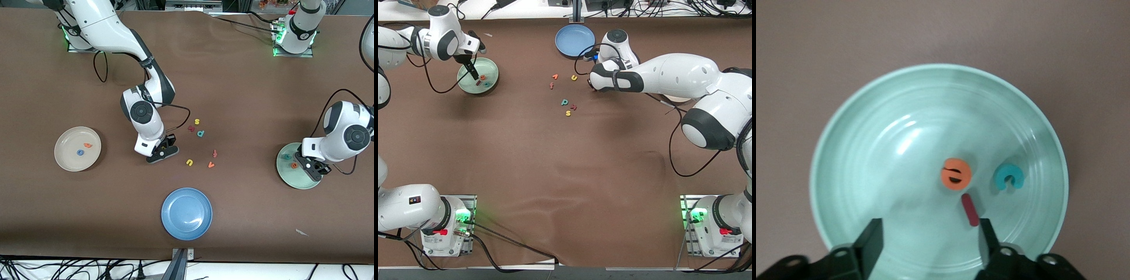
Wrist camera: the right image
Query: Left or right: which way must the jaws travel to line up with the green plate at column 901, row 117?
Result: left
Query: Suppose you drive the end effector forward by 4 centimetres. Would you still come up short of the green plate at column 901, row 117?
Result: no
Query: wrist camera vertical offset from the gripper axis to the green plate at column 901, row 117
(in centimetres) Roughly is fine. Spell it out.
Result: eight centimetres up
